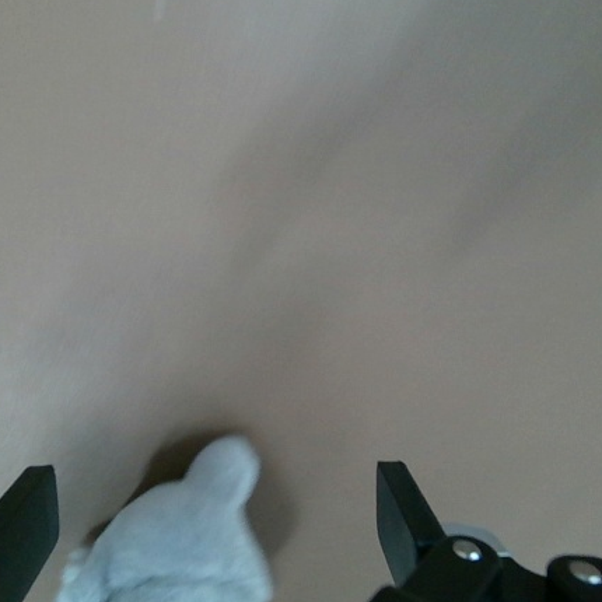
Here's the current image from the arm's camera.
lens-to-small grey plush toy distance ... 24.5 cm
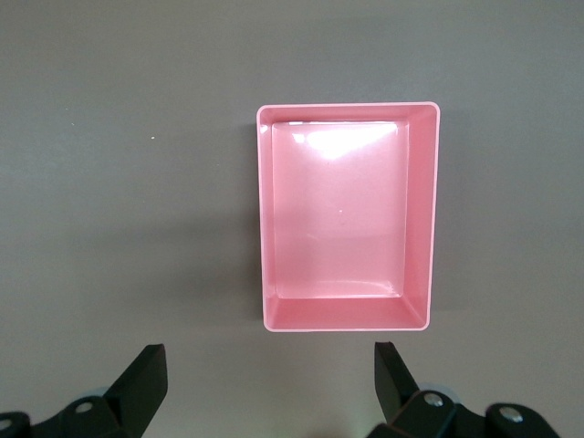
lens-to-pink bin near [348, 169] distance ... 57.1 cm
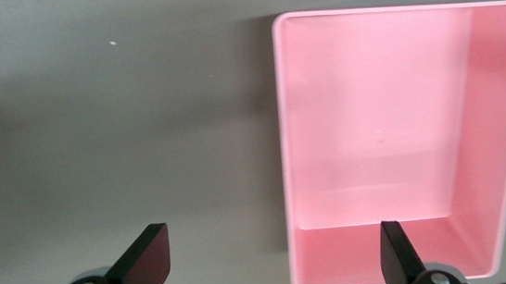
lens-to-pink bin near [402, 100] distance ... 44.6 cm
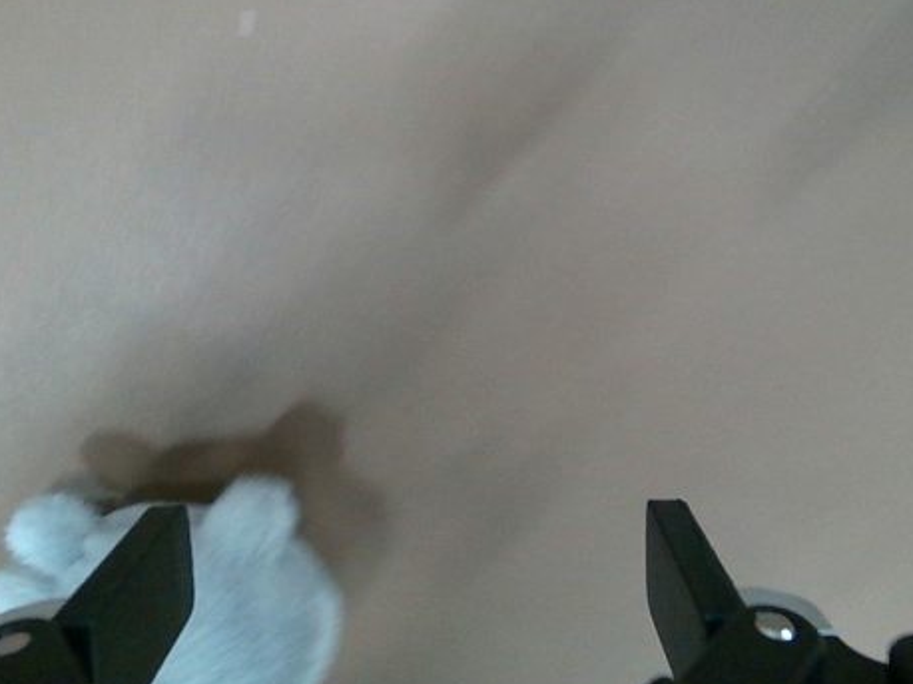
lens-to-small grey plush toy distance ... 24.1 cm
